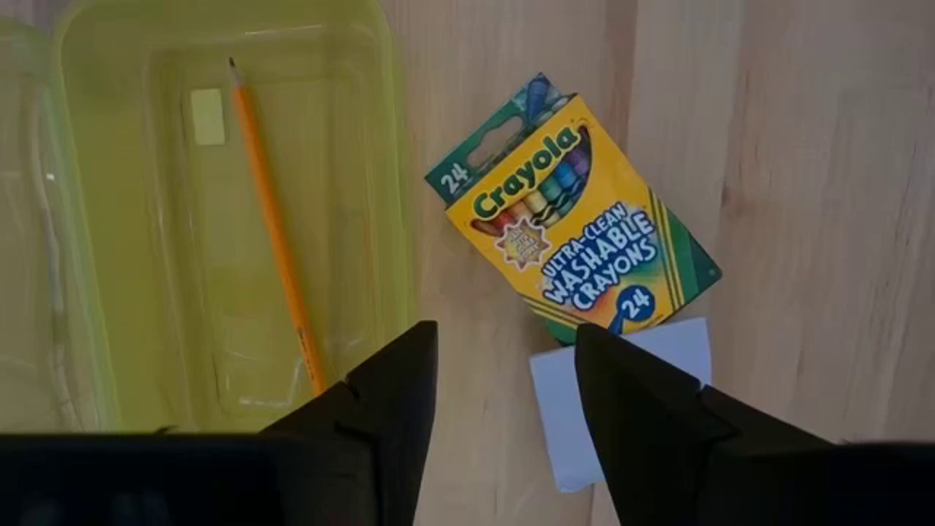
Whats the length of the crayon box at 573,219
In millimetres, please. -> 117 mm
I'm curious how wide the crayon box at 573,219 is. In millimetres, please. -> 69 mm
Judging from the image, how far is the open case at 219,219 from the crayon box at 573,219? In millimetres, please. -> 165 mm
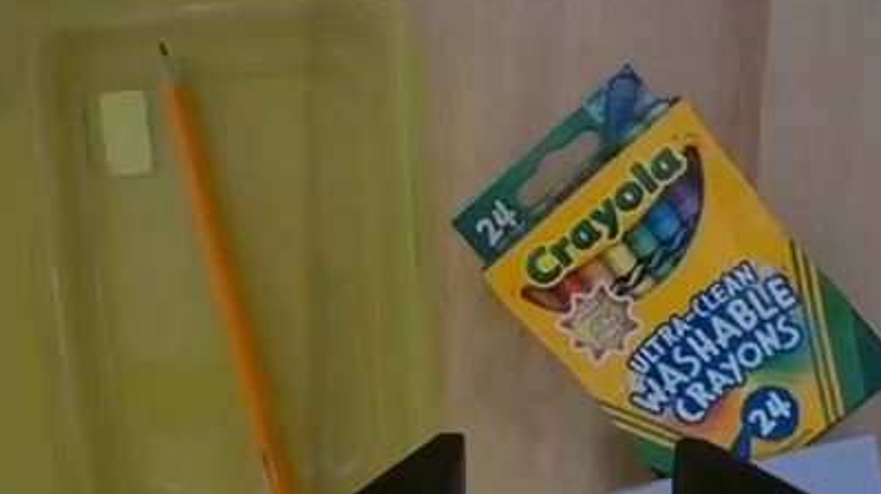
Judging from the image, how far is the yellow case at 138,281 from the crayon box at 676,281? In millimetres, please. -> 167 mm
